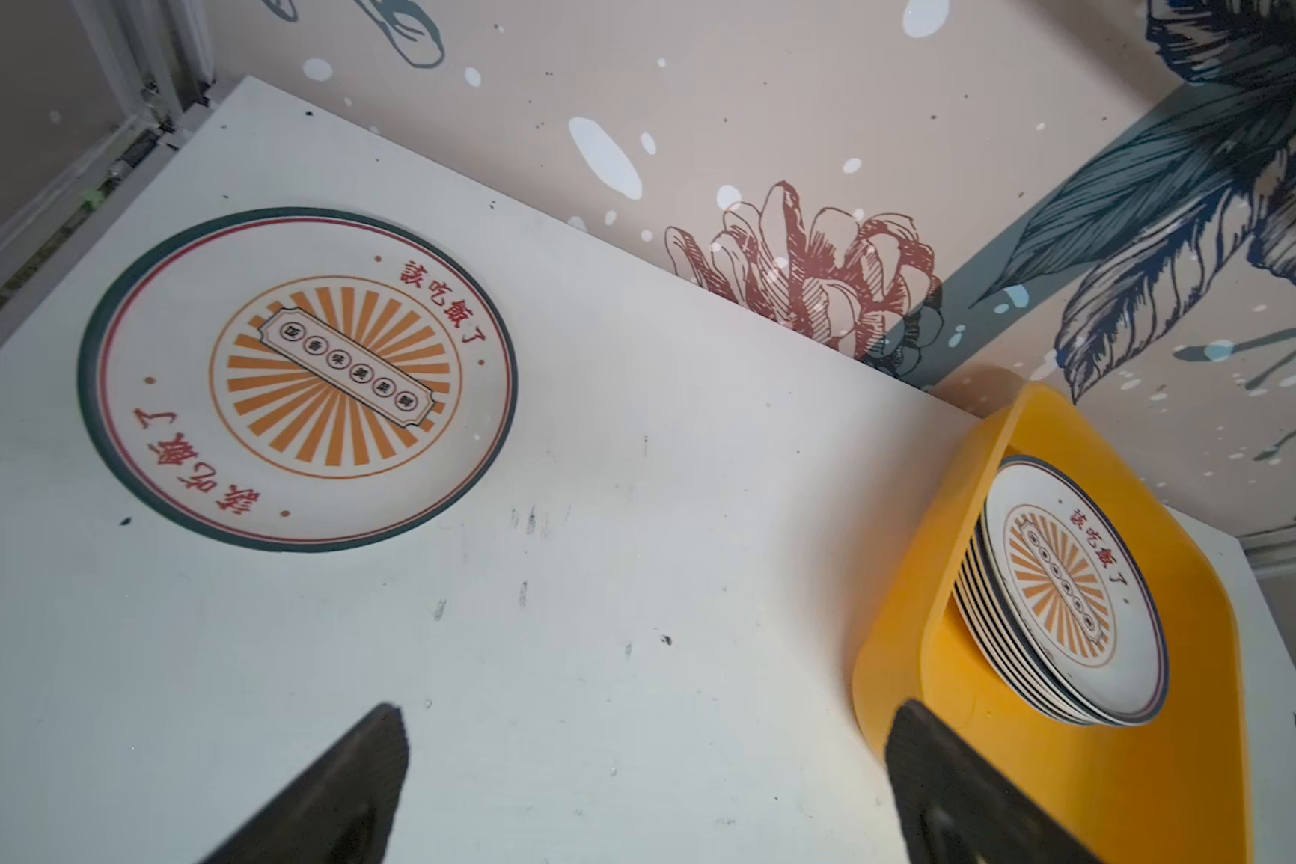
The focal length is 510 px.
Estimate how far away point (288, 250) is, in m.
0.278
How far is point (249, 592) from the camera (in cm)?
21.4
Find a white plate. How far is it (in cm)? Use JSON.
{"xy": [301, 381], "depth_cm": 25.3}
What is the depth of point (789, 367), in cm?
41.6
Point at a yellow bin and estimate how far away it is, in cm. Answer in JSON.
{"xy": [1144, 790], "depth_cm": 35.7}
